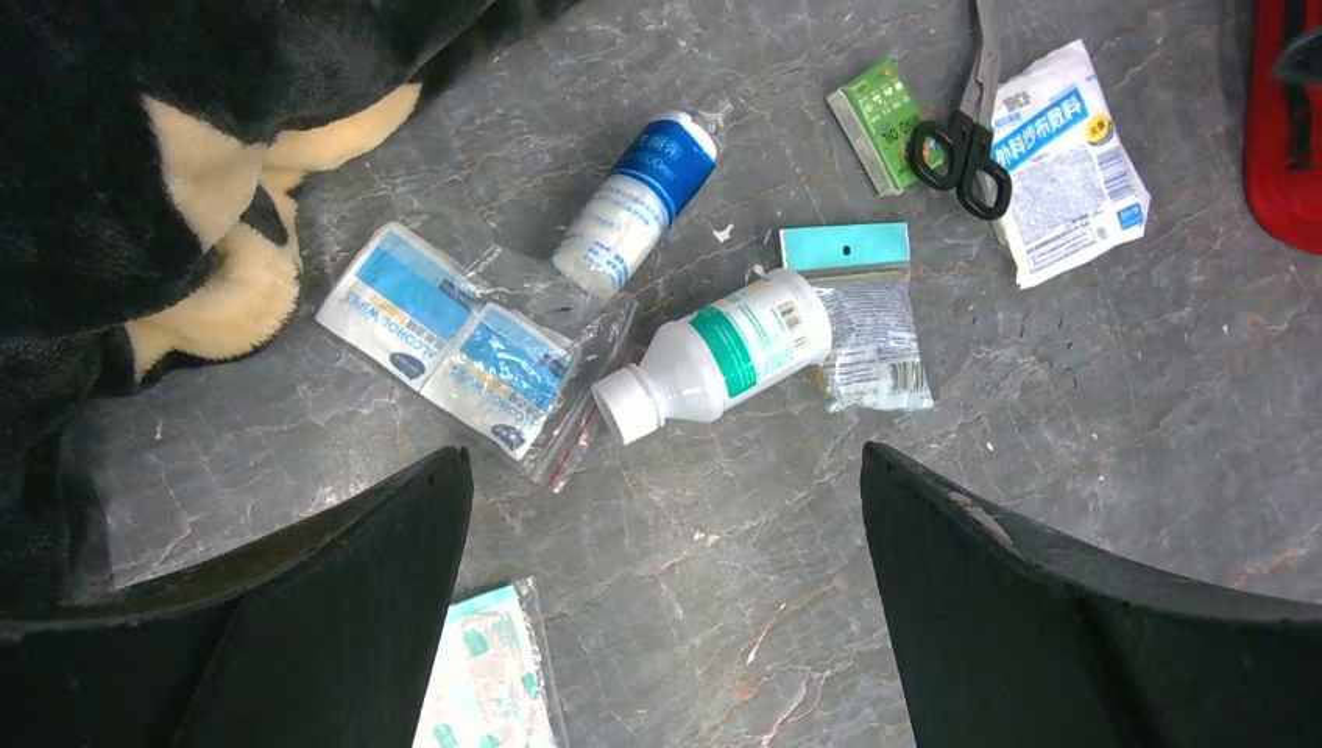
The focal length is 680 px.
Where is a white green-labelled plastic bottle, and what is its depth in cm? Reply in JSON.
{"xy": [755, 335], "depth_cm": 27.4}
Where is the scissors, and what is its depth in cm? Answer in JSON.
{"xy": [961, 139], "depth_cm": 33.3}
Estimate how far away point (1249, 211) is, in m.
0.420
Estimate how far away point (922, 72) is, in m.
0.353
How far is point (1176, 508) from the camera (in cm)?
39.5
